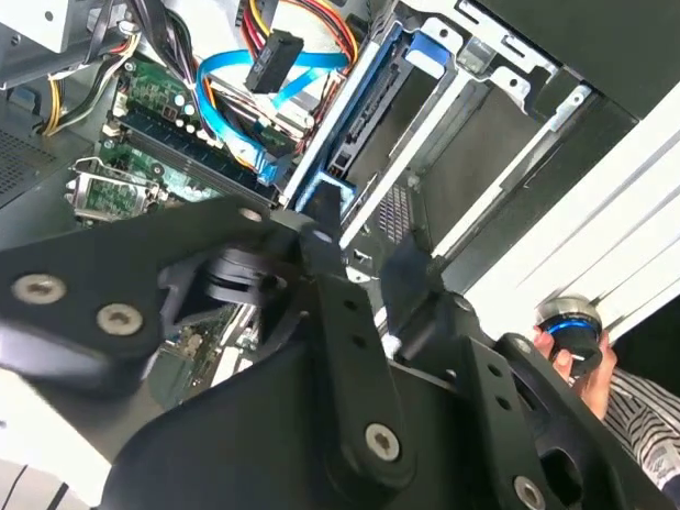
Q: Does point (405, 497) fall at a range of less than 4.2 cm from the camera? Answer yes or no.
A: no
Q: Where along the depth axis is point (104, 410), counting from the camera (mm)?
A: 63 mm
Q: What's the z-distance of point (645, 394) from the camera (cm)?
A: 62.4 cm
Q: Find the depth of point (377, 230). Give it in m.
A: 0.281 m
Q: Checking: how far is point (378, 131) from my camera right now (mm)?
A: 202 mm
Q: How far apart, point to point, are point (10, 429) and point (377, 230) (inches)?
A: 9.1 in
